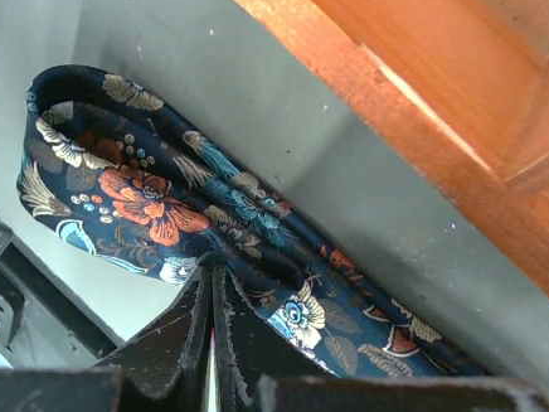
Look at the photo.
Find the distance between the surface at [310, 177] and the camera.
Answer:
13.3 centimeters
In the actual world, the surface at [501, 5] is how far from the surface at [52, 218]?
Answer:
11.9 centimeters
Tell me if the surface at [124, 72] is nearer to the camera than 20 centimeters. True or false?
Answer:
true
